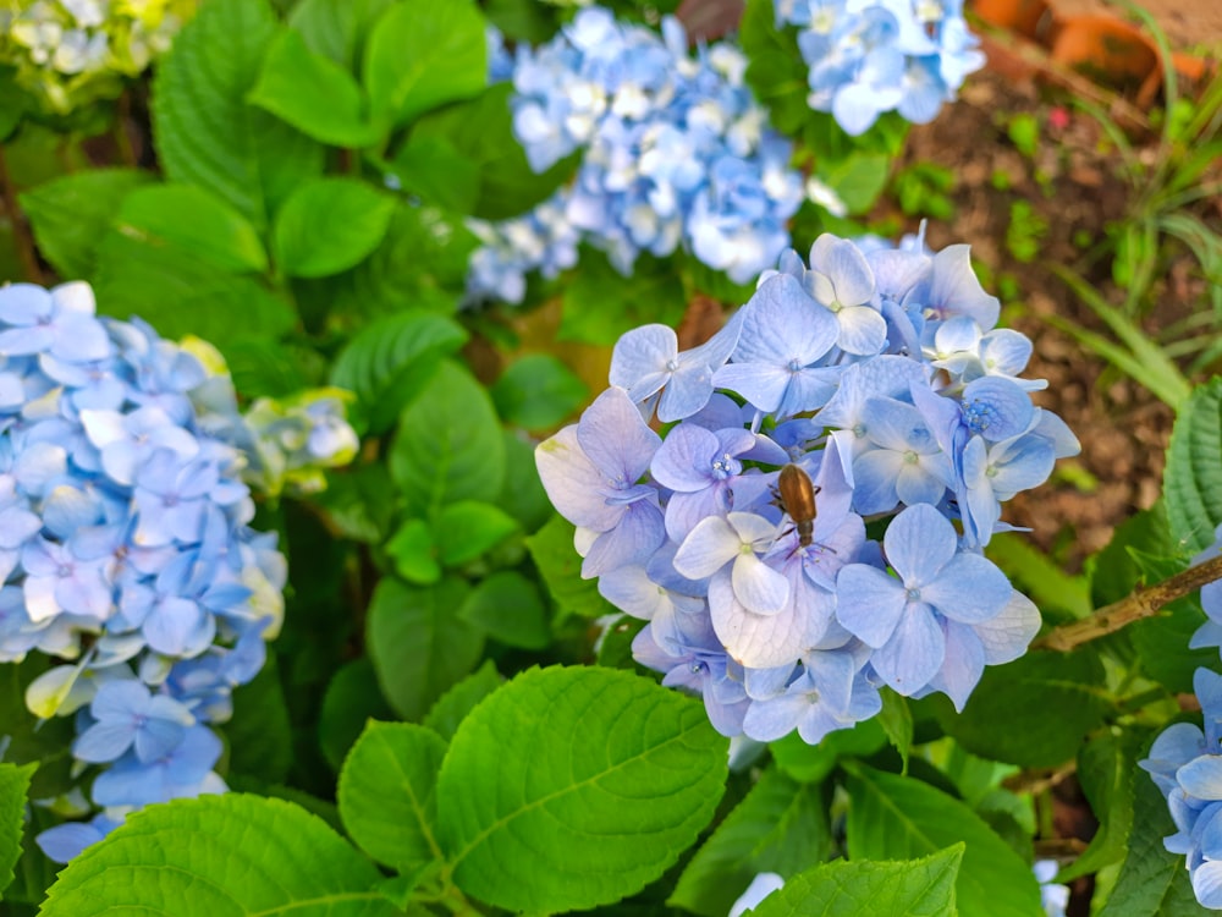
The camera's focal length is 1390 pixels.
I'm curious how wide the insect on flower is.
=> ~10mm.
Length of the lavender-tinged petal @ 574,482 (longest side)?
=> ~29mm.
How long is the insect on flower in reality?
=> ~21mm.
